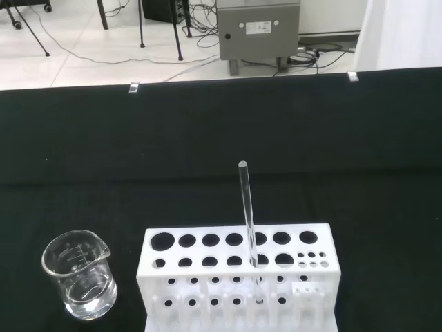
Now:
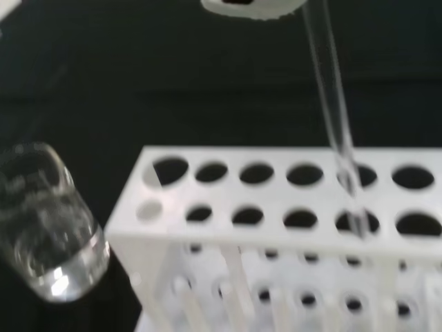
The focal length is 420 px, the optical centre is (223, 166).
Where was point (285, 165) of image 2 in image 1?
[224, 235]
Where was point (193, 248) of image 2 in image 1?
[169, 281]
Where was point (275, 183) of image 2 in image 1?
[220, 244]
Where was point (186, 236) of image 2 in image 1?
[181, 274]
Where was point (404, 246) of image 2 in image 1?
[278, 269]
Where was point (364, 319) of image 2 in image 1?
[264, 306]
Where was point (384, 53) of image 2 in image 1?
[268, 149]
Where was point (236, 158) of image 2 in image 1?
[199, 232]
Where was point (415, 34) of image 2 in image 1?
[285, 136]
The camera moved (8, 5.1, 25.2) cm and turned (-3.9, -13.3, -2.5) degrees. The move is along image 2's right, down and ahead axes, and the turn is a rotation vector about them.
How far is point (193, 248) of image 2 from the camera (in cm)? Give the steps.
Match in image 1: (169, 281)
Lens distortion: small
Without the rotation = (169, 281) rotated by (3.9, 13.3, 2.5) degrees = (263, 250)
Parallax in x = 263 - 193 = 70 px
Pixels from centre = 263 - 223 = 40 px
Depth = (focal length * move right - pixels from centre * move ahead) / parallax = (420 * 8 - 40 * 25.2) / 70 = (3360 - 1008) / 70 = 2352 / 70 = 33.6 cm
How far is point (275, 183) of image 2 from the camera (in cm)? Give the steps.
Match in image 1: (220, 244)
Lens distortion: small
Without the rotation = (220, 244) rotated by (3.9, 13.3, 2.5) degrees = (316, 218)
Parallax in x = 316 - 275 = 41 px
Pixels from centre = 316 - 223 = 93 px
Depth = (focal length * move right - pixels from centre * move ahead) / parallax = (420 * 8 - 93 * 25.2) / 41 = (3360 - 2343.6) / 41 = 1016.4 / 41 = 24.8 cm
